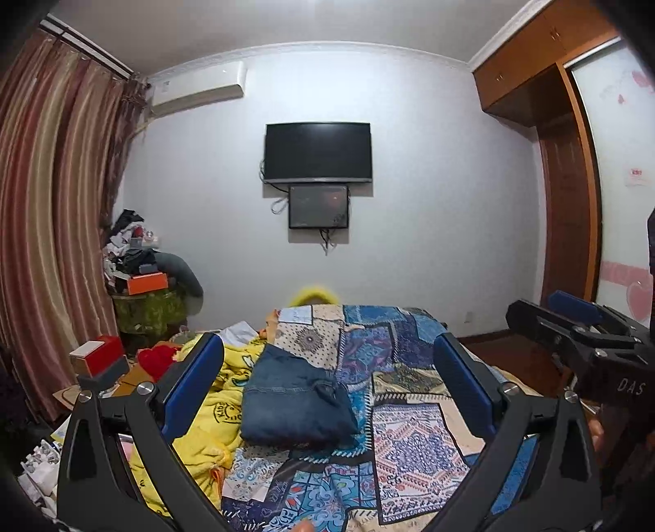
Quick one: depth of the TV at (319,151)?
[A] 5.1 ft [B] 8.8 ft [C] 14.9 ft
-> A
Quick one: depth of the cluttered stand at (145,294)?
[A] 1.3 ft [B] 4.1 ft [C] 2.3 ft [D] 7.2 ft
-> B
Quick one: depth of the surface at (369,164)?
[A] 5.2 ft [B] 10.4 ft
-> A
Quick one: depth of the surface at (385,342)?
[A] 0.9 ft [B] 0.6 ft [C] 1.6 ft [D] 2.7 ft
-> D
Quick one: depth of the patchwork bedspread at (413,442)?
[A] 2.4 ft [B] 4.8 ft [C] 1.2 ft
-> C
Quick one: depth of the surface at (516,145)?
[A] 8.5 ft [B] 5.4 ft [C] 13.5 ft [D] 21.3 ft
-> B
In this image, is the surface at (278,260) over 10 ft away from the camera?
[A] No [B] Yes
-> A
How far do you reckon the TV at (319,151) is from the patchwork bedspread at (413,442)?
[A] 5.4 ft [B] 9.2 ft
-> A
